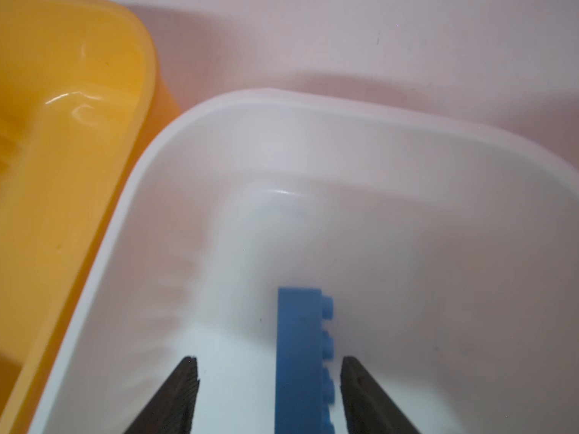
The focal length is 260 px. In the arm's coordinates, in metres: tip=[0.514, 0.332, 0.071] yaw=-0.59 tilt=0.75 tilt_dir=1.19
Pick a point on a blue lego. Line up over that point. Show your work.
Blue lego: at (299, 374)
Spot straight below the gripper: (270, 360)
Gap right in the image: about 0.013 m
Gap up in the image: about -0.005 m
Image right, in the arm's axes = (cos(yaw), sin(yaw)) = (cos(-0.59), sin(-0.59)) = (0.831, -0.556)
Image up, in the arm's axes = (-sin(yaw), cos(yaw)) = (0.556, 0.831)
Move = gap right * image right + gap up * image up = 0.013 * (0.831, -0.556) + (-0.005) * (0.556, 0.831) = (0.008, -0.011) m
Target = tip + move = (0.514, 0.332) + (0.008, -0.011) = (0.522, 0.321) m
Length of the move = sqrt(0.008^2 + (-0.011)^2) = 0.014 m
Lined up before the move (within 0.02 m)? 0.014 < 0.02, so yes
